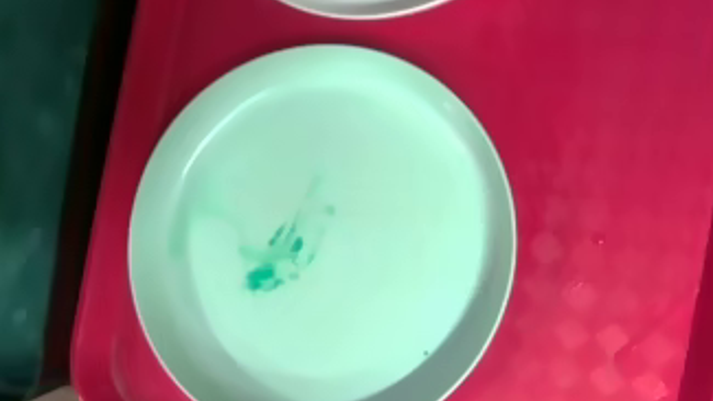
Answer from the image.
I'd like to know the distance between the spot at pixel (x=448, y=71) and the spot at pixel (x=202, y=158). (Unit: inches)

approx. 5.1 in

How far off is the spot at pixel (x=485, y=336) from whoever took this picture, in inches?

approx. 12.3 in

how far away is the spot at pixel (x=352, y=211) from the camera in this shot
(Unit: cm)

approx. 34.6 cm

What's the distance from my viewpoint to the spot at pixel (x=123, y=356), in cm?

approx. 36.0 cm

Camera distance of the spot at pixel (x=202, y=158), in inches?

approx. 14.4 in

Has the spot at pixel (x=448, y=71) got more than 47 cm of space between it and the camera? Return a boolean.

false

